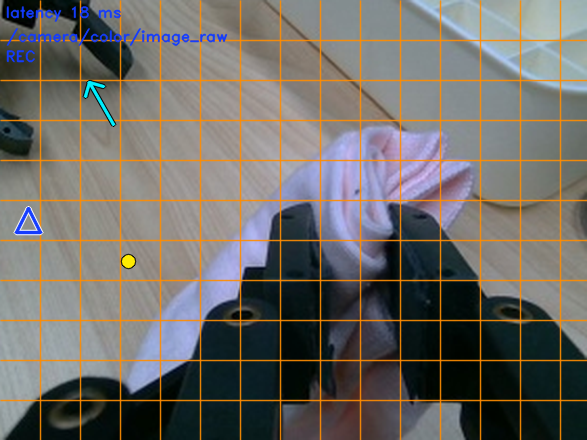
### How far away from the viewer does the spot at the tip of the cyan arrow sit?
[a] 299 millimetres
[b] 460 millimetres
a

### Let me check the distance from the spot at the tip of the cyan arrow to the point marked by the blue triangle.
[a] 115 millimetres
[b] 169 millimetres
a

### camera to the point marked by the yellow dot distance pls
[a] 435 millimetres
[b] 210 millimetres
b

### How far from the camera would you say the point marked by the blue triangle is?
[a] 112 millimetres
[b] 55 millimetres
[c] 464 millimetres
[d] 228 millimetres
d

